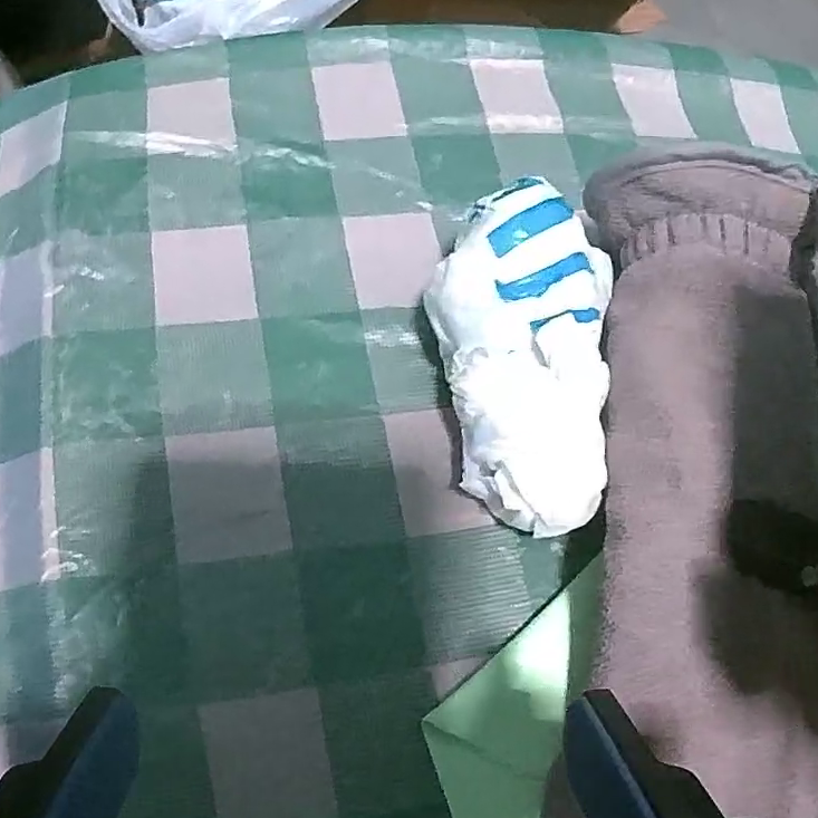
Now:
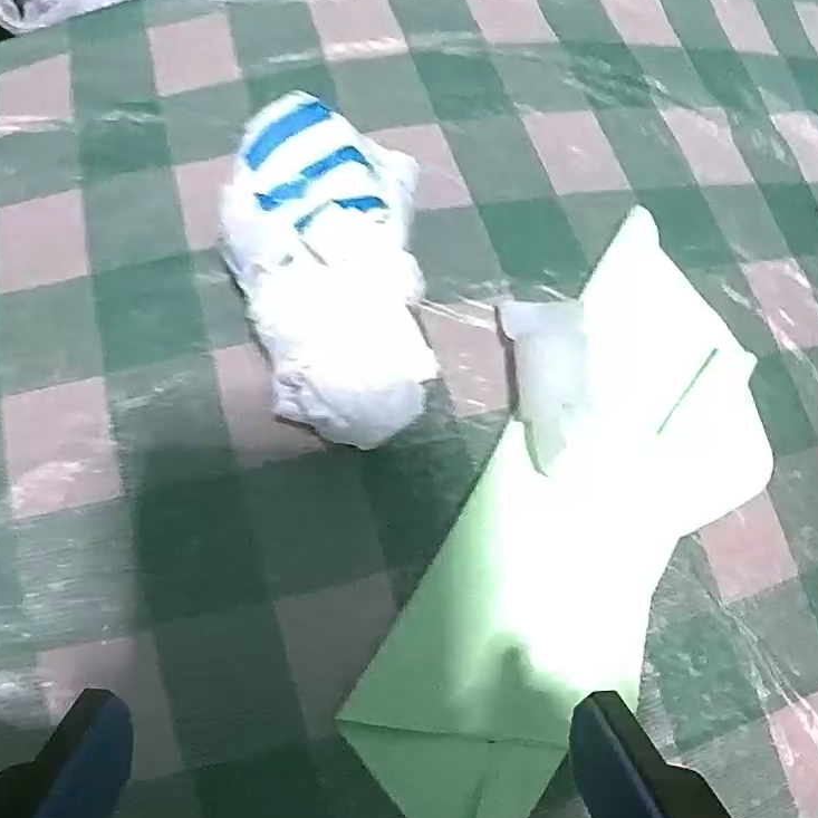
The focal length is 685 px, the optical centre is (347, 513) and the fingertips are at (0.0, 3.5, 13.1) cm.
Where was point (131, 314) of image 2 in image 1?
[300, 366]
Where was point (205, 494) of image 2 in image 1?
[371, 560]
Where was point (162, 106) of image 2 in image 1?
[327, 151]
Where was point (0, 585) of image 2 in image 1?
[159, 631]
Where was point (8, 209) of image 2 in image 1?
[167, 234]
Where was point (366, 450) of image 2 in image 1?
[538, 538]
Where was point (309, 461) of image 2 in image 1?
[476, 537]
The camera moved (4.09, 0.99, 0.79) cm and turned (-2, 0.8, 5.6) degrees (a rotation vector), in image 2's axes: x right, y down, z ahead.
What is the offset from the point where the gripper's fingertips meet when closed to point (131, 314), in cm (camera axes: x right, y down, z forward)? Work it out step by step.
In image 1: (300, 366)
Lens distortion: too large to triangulate
Depth ~ 18.0 cm
Right of the camera ~ -6.1 cm
Down from the camera ~ -5.6 cm
Offset = (right, down, depth) - fingertips = (-6.1, -5.6, 18.0) - (0.0, 3.5, 13.1) = (-6.1, -9.1, 4.9) cm
Between the fingers? no
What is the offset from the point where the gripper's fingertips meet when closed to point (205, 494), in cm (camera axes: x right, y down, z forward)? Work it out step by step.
In image 1: (371, 560)
Lens distortion: small
With the camera's turn undone = (371, 560) rotated by (2, -0.8, -5.6) degrees = (365, 534)
Parallax in x = 365 - 205 = 160 px
Pixels from centre = 365 - 347 = 18 px
Depth = (focal length * move right - pixels from centre * move ahead) / parallax = (685 * 4.09 - 18 * 0.79) / 160 = (2801.65 - 14.22) / 160 = 2787.43 / 160 = 17.4 cm
Right of the camera = (x - centre x) * depth / focal length = (205 - 347) * 17.4 / 685 = -3.6 cm
Down from the camera = (y - centre y) * depth / focal length = (494 - 513) * 17.4 / 685 = -0.5 cm
Offset = (right, down, depth) - fingertips = (-3.6, -0.5, 17.4) - (0.0, 3.5, 13.1) = (-3.6, -4.0, 4.3) cm
Between the fingers? no
